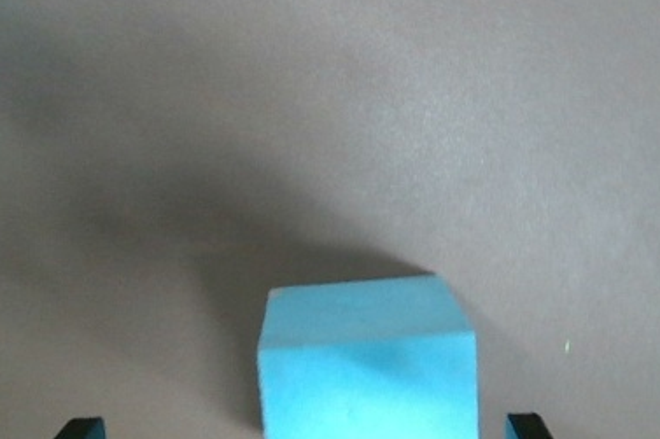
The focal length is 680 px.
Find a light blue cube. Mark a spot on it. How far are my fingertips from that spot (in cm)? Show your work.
Where the fingertips would meet: at (307, 424), depth ≈ 16.4 cm
Light blue cube: at (366, 362), depth ≈ 19.2 cm
Ahead = object depth - fingertip depth = 19.2 - 16.4 = 2.8 cm
Right of the fingertips ≈ 1.5 cm
Down from the fingertips ≈ -0.7 cm
Straight-line distance = √(ahead² + right² + down²) = √(2.8² + 1.5² + (-0.7)²) = 3.3 cm
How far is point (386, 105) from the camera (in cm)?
23.6
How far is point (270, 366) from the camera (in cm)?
18.9
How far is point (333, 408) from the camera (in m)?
0.192
